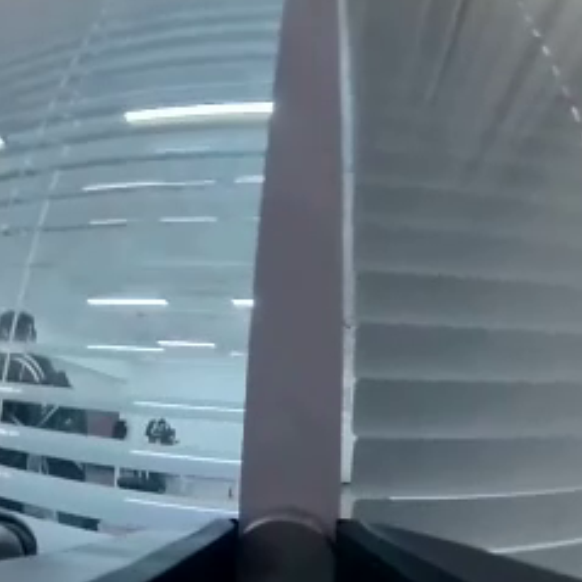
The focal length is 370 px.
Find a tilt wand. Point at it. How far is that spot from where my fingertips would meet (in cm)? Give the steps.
Where the fingertips would meet: at (261, 513), depth ≈ 10.7 cm
Tilt wand: at (300, 210), depth ≈ 11.8 cm
Ahead = object depth − fingertip depth = 11.8 − 10.7 = 1.1 cm
Right of the fingertips ≈ 1.3 cm
Down from the fingertips ≈ -9.7 cm
Distance = √(ahead² + right² + down²) = √(1.1² + 1.3² + (-9.7)²) = 9.8 cm
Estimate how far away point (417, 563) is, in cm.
6.7
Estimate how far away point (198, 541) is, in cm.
8.3
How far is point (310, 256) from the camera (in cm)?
11.5
